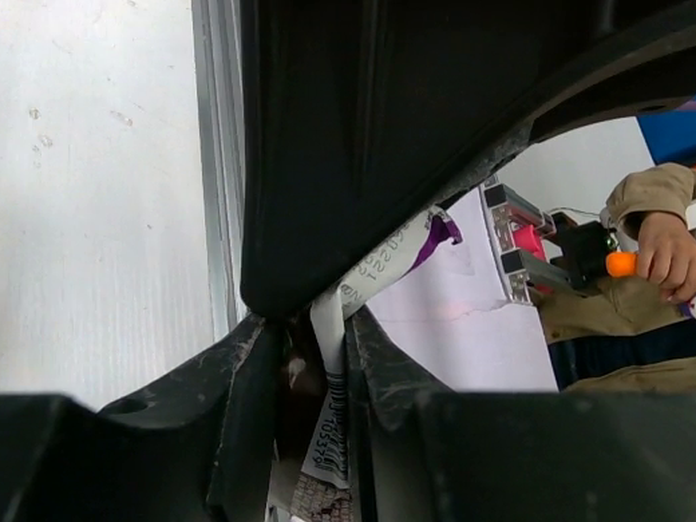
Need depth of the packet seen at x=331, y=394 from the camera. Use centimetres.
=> 12.4
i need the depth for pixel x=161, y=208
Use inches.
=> 12.1
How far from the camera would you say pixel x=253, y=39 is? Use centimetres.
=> 9.8
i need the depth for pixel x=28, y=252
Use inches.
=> 9.4
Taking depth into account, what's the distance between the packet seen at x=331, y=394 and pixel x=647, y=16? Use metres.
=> 0.096
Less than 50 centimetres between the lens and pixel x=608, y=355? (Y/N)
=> N.
